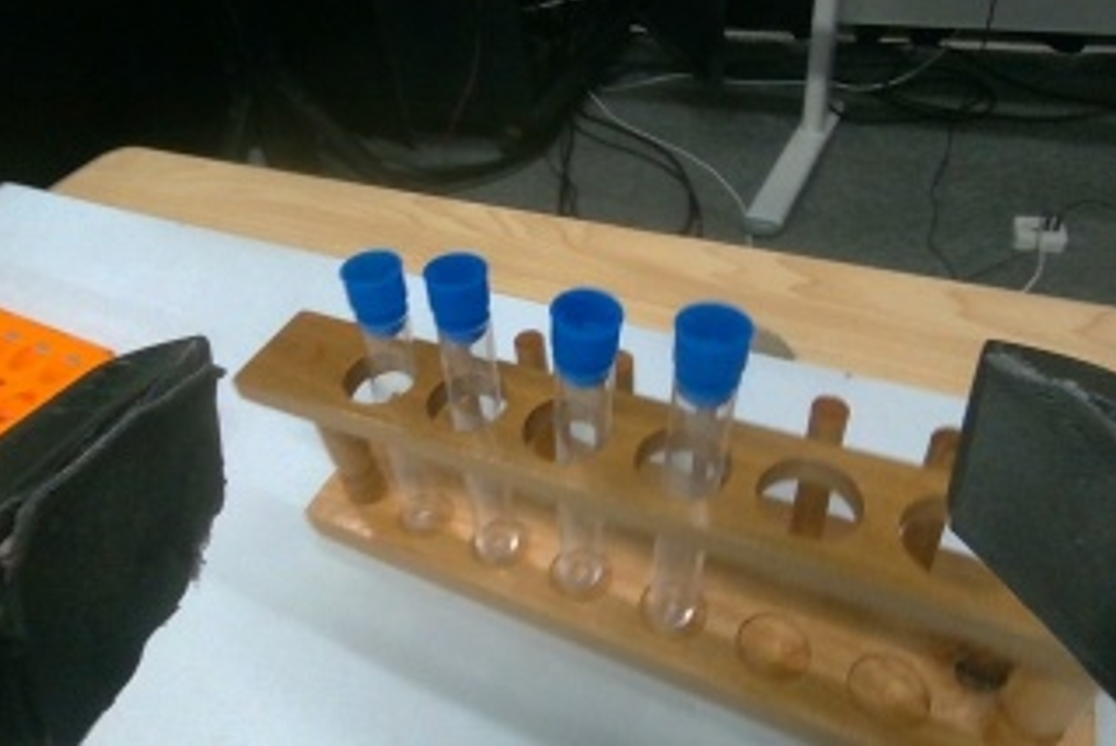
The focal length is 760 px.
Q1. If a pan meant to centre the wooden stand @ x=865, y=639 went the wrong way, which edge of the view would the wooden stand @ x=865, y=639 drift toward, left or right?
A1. right

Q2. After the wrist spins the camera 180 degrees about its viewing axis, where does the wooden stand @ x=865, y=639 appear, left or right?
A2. left

